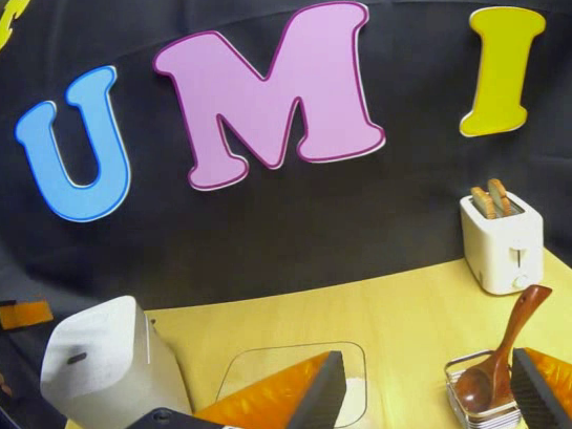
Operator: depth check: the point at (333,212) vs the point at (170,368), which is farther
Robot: The point at (333,212)
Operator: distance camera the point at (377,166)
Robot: 23.7 inches
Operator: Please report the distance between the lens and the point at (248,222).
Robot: 26.6 inches
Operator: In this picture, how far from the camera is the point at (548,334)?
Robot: 14.8 inches
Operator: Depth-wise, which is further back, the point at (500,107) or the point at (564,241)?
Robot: The point at (564,241)
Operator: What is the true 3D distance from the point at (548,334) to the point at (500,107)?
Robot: 18.9 inches
